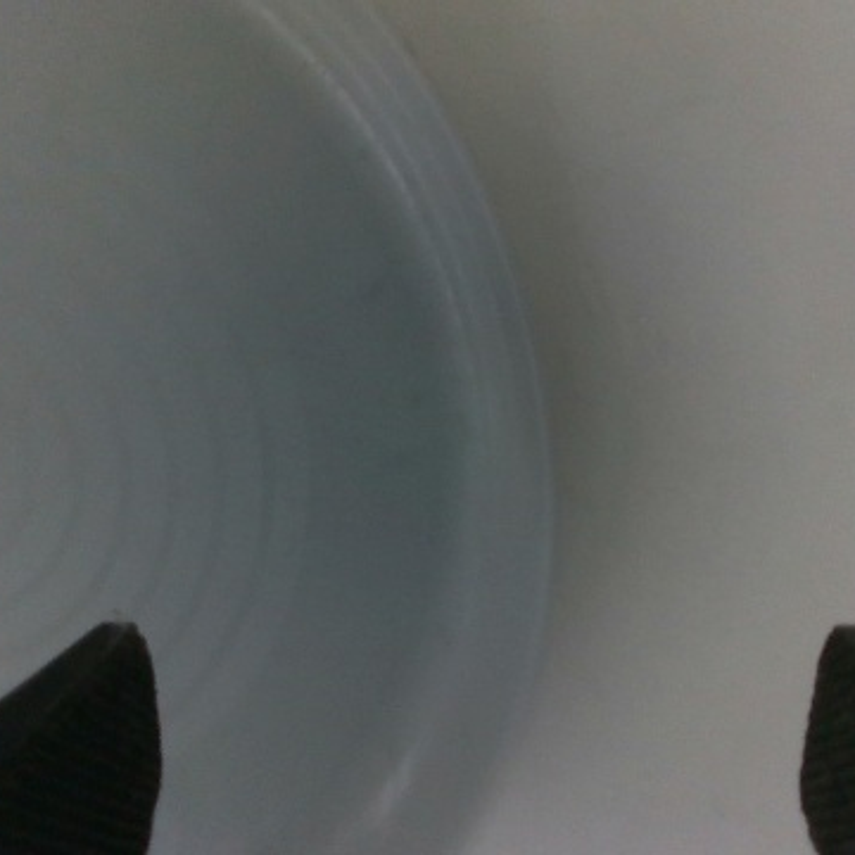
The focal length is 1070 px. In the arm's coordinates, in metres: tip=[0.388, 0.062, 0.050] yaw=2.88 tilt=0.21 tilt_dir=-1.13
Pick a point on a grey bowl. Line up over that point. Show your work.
Grey bowl: at (17, 428)
Going straight down, the gripper lands at: (509, 561)
Offset right in the image ≈ -0.079 m
Offset up in the image ≈ 0.019 m
Image right, in the arm's axes = (cos(yaw), sin(yaw)) = (cos(2.88), sin(2.88)) = (-0.966, 0.259)
Image up, in the arm's axes = (-sin(yaw), cos(yaw)) = (-0.259, -0.966)
Move = offset right × image right + offset up × image up = -0.079 × (-0.966, 0.259) + 0.019 × (-0.259, -0.966) = (0.071, -0.039) m
Target = tip + move = (0.388, 0.062) + (0.071, -0.039) = (0.459, 0.023) m
Distance to move = √(0.071² + (-0.039)²) = 0.081 m
Lined up before moving (within 0.02 m)? 0.081 ≥ 0.02, so no
